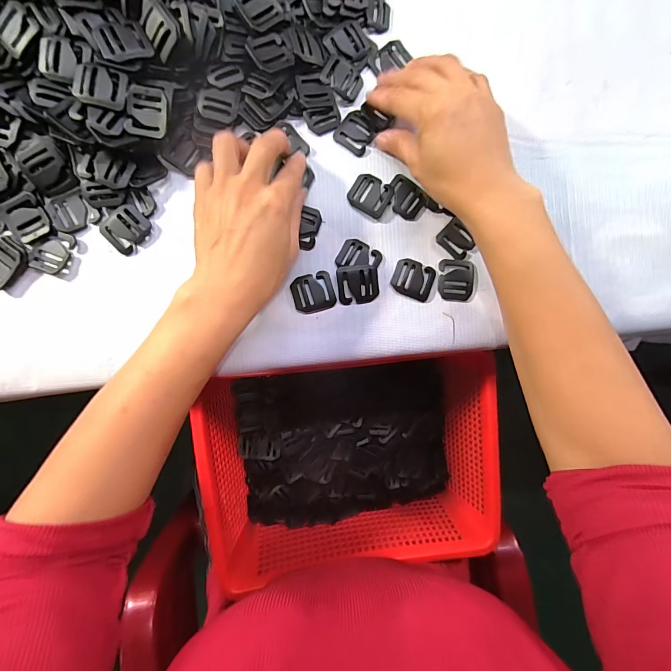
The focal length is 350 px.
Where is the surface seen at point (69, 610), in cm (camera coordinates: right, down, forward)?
(-14.2, 14.7, 18.5)

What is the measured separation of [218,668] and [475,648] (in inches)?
5.10

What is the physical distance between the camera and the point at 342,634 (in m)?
0.189

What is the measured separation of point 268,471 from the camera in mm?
409

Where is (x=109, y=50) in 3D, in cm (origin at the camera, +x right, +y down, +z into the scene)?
(-16.4, -20.7, 25.3)

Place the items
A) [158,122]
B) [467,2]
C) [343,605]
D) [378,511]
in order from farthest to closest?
[378,511] > [467,2] > [158,122] > [343,605]

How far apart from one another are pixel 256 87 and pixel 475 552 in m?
0.503

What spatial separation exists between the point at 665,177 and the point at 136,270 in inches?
18.90

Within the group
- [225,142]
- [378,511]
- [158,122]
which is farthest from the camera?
[378,511]

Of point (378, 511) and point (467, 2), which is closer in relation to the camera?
point (467, 2)

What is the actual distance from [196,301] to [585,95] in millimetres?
393

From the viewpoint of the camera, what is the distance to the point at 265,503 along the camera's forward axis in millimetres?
416

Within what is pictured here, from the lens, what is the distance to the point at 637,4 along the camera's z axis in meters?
0.332

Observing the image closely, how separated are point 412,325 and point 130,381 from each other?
217 mm

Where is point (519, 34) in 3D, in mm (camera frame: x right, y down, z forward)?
(171, -279, 326)

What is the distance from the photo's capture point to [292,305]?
29.5 cm

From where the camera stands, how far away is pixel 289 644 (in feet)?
0.596

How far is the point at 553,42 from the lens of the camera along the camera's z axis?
0.323 m

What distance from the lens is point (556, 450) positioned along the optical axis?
26.2cm

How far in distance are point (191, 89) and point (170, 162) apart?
60 mm

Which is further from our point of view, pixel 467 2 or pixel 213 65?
pixel 467 2

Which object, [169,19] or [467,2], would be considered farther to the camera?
[467,2]

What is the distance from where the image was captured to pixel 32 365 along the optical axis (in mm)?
279
